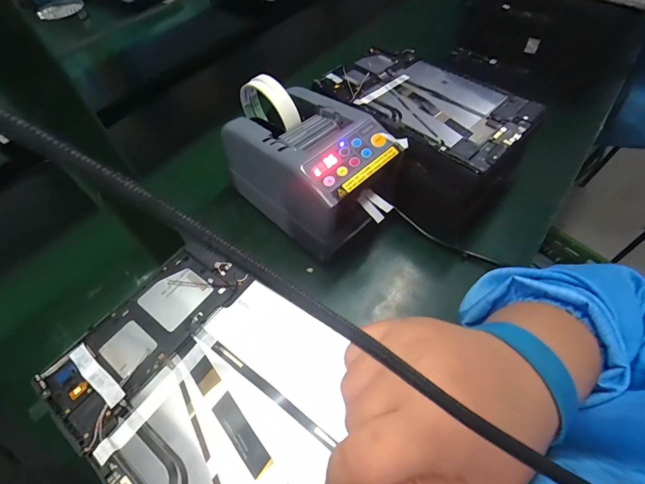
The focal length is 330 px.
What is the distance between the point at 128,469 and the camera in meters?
0.181

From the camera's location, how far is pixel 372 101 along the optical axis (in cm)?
39.0

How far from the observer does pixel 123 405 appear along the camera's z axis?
0.198 m

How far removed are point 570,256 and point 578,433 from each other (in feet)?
3.375

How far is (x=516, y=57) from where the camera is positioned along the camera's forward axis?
1.897 ft

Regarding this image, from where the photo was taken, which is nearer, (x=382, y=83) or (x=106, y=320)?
(x=106, y=320)

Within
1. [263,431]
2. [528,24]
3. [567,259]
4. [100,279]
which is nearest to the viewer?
[263,431]

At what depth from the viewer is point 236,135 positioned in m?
0.348

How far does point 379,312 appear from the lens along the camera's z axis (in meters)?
0.359

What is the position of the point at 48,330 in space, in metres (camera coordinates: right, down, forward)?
(-0.304, 0.099, 0.364)

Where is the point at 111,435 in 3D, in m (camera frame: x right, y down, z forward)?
(-0.122, 0.113, 0.190)

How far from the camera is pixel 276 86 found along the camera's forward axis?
33.6 centimetres

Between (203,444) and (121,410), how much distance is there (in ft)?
0.181

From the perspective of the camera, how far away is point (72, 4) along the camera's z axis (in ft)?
2.828

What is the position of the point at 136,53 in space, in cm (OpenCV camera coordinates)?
(-52.4, -52.9, 92.1)

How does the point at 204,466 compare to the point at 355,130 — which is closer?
the point at 204,466

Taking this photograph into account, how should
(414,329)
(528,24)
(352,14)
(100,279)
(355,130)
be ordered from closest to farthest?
(414,329) < (355,130) < (100,279) < (528,24) < (352,14)

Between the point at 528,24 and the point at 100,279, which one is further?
the point at 528,24

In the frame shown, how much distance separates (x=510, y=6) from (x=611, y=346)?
565mm

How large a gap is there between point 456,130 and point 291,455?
1.129 feet

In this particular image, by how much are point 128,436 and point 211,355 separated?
61 millimetres

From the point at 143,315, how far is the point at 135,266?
0.181m

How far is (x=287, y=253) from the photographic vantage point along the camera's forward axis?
1.310 ft
